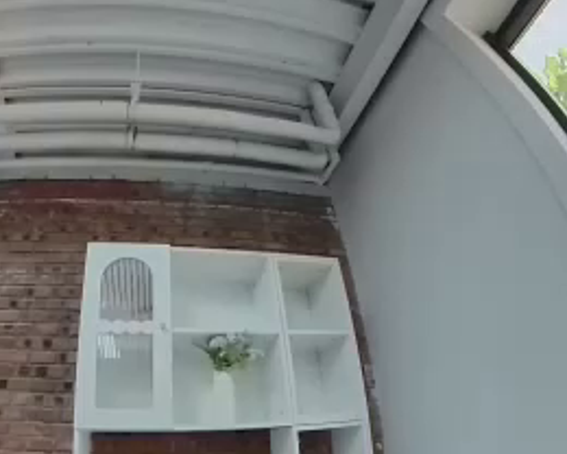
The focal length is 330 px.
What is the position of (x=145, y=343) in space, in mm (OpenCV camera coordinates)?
(-430, 361, 936)

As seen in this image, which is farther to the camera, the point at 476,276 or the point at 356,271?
the point at 356,271

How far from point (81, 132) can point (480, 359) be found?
193.6cm

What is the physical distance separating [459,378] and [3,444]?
1.788 meters

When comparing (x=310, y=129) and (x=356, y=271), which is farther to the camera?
(x=356, y=271)

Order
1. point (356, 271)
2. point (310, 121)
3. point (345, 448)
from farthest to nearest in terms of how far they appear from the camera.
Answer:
point (310, 121)
point (356, 271)
point (345, 448)

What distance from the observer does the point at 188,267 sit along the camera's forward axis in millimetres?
1297

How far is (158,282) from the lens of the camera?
1.078 meters

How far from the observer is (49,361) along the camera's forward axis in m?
1.018

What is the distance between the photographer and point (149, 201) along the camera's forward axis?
1.693 m

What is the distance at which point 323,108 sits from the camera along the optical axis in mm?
1888

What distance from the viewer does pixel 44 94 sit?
152.9cm

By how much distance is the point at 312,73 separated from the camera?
1923 mm

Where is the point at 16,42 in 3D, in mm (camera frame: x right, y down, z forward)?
(-1200, -1030, 1287)

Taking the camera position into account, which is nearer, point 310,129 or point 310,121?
point 310,129

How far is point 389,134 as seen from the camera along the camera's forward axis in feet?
5.778

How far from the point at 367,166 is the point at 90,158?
145.0 centimetres

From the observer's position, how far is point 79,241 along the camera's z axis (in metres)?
1.401

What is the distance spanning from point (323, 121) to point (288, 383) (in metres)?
1.336

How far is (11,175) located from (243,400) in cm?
170.2

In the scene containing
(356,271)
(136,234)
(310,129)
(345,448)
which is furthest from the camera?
(356,271)

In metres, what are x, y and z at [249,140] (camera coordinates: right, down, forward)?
(-0.173, -0.478, 1.898)

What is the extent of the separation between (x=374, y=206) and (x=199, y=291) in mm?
1007
